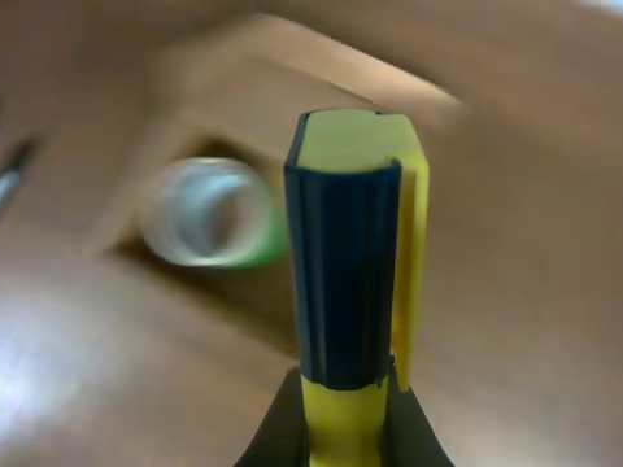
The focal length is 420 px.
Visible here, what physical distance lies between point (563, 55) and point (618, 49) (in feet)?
0.168

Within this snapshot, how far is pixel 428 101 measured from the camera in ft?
1.339

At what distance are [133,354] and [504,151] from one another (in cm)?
41.7

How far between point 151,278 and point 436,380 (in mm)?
298

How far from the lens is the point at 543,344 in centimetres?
36.6

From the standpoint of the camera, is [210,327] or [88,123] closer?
[210,327]

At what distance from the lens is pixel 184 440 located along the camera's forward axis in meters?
0.417

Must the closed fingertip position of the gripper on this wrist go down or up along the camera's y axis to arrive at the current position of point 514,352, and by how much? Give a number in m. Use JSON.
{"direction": "down", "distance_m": 0.074}

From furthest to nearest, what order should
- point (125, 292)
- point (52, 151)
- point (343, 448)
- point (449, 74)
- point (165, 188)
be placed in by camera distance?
1. point (52, 151)
2. point (125, 292)
3. point (449, 74)
4. point (165, 188)
5. point (343, 448)

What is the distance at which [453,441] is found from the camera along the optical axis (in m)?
0.372

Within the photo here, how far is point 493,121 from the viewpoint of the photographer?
0.394 m

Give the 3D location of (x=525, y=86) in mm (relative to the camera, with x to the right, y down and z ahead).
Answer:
(209, -144, 392)

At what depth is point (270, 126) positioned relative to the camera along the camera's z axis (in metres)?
0.435

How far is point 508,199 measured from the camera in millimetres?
385

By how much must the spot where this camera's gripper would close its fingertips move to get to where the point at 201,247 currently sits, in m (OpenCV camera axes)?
(-0.103, -0.023, 0.284)

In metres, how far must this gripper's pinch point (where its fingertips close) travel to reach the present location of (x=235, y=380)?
0.347

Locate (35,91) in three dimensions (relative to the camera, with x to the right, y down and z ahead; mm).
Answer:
(-303, -157, 489)

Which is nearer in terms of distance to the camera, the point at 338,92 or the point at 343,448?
the point at 343,448

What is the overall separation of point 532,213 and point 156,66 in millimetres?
416

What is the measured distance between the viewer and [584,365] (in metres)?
0.357

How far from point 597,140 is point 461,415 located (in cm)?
28.8

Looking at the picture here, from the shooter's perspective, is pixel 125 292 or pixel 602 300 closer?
pixel 602 300

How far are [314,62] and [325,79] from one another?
0.86 inches

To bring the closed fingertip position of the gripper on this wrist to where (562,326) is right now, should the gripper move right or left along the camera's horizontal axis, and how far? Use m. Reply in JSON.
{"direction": "right", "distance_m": 0.221}

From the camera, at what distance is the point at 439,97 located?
1.334 ft

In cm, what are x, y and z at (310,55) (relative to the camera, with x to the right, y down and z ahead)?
(0.0, -18.4, 43.4)

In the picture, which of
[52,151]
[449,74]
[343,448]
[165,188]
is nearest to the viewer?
[343,448]
